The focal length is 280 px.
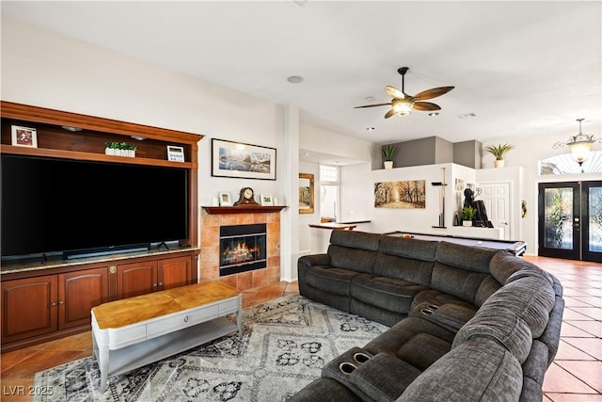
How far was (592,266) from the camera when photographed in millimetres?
6016

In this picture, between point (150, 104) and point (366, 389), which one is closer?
point (366, 389)

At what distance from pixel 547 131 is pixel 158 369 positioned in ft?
29.0

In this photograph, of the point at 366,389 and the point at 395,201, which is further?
the point at 395,201

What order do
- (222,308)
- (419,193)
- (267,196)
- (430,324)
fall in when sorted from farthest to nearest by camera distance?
(419,193) > (267,196) > (222,308) > (430,324)

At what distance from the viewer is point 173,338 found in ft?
8.59

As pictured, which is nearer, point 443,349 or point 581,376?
point 443,349

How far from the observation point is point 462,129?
658 centimetres

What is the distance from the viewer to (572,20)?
2.67 meters

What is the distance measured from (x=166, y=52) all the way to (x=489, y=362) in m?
3.99

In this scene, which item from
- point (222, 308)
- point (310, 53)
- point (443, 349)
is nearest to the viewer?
point (443, 349)

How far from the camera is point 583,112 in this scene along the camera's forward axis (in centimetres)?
527

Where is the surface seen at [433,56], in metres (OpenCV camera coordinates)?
(1.56, -1.70, 3.30)

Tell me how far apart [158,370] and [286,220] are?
3.02m

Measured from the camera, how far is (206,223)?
4051mm

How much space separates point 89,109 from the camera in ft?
10.4

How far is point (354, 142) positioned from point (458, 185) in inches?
109

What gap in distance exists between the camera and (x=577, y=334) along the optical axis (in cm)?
296

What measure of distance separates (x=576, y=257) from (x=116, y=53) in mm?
9915

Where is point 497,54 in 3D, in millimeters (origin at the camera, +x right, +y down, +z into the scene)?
(2289, -1713, 3277)

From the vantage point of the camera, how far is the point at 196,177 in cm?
395

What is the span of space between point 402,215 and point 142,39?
6567 millimetres

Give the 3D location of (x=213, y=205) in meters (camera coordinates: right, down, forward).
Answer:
(-1.30, 0.07, 4.16)
